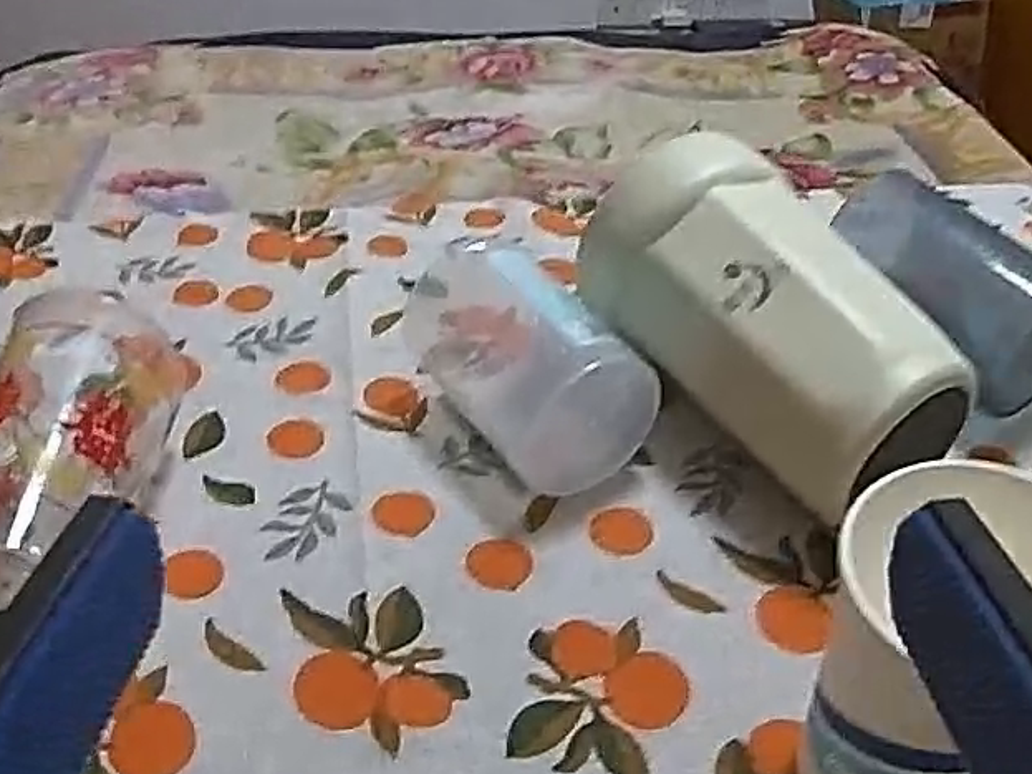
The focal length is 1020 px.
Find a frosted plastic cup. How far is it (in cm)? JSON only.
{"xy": [560, 400], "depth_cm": 31.1}
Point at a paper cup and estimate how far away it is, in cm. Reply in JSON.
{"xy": [883, 773], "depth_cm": 19.5}
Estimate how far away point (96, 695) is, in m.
0.09
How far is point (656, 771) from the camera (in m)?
0.24
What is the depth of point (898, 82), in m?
1.39
